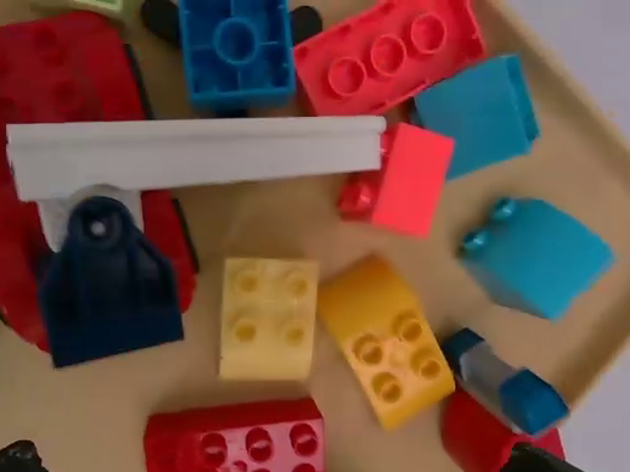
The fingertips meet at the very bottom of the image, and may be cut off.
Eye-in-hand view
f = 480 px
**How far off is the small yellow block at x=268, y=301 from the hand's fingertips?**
roughly 2.9 in

